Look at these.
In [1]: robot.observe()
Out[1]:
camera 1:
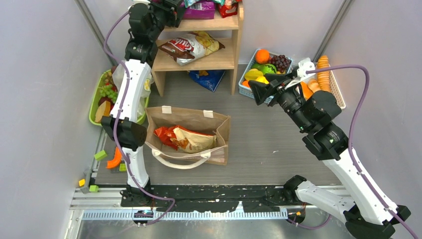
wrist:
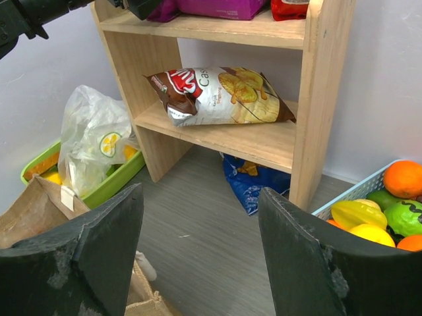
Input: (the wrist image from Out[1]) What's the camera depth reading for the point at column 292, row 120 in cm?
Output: ~57.0 cm
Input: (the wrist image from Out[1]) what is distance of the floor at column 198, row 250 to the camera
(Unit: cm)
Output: ~62.3 cm
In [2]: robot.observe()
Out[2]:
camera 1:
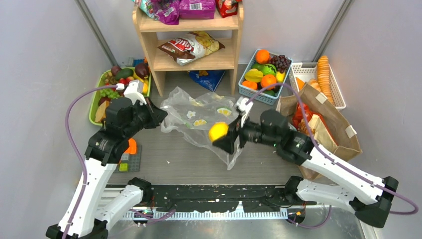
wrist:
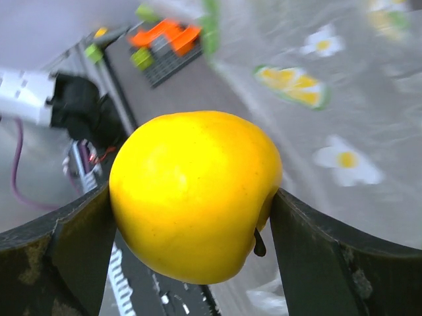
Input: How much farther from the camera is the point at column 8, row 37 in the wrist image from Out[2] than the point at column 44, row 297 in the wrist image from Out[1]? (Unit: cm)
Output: 55.0 cm
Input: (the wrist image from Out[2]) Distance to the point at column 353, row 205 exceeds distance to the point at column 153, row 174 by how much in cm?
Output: ~27.0 cm
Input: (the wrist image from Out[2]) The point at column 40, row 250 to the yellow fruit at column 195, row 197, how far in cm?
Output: ~4.6 cm
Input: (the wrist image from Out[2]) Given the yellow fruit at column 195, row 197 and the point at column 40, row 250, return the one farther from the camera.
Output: the yellow fruit at column 195, row 197
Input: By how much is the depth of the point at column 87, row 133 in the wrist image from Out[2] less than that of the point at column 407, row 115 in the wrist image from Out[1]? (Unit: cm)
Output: 12.8 cm
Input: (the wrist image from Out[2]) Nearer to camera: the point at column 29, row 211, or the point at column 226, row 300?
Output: the point at column 226, row 300
